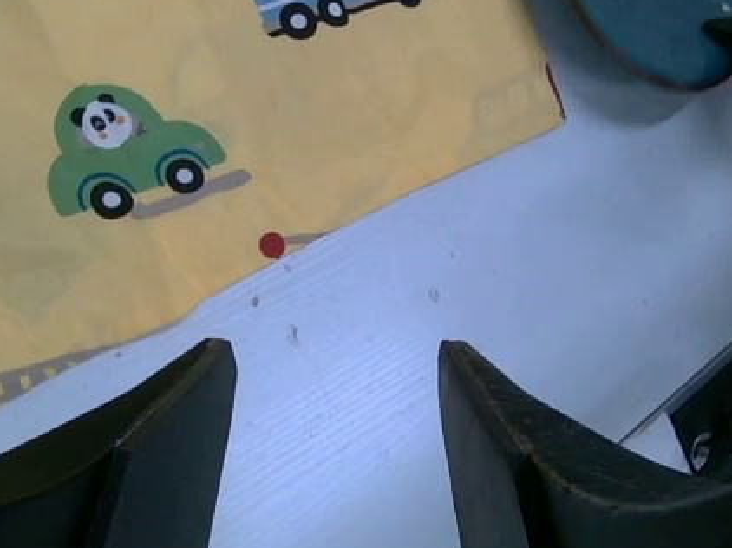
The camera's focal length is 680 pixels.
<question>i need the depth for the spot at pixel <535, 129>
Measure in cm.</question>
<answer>It's about 44.1 cm away.</answer>
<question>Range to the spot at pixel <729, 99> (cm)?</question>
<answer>It's roughly 54.2 cm from the lens.</answer>
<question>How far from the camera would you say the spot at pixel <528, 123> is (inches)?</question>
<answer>Somewhere near 17.2 in.</answer>
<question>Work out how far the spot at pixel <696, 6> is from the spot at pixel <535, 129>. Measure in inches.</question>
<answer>About 6.9 in, straight-line.</answer>
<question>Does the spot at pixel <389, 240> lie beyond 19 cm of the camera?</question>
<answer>Yes.</answer>
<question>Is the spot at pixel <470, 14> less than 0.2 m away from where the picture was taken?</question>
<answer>No.</answer>
